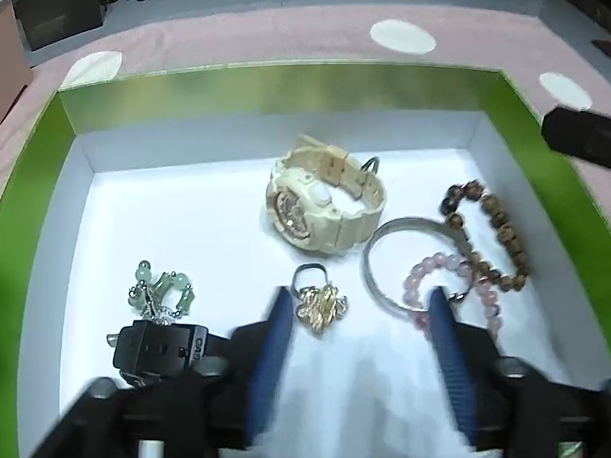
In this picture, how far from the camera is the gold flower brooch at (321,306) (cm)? The depth is 18.0 cm.
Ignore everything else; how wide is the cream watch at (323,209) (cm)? 5.9 cm wide.
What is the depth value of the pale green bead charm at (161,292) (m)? Looks like 0.170 m.
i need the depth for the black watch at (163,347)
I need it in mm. It's roughly 107 mm from the lens.
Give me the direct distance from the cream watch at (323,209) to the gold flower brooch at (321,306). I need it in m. They're about 0.048 m apart.
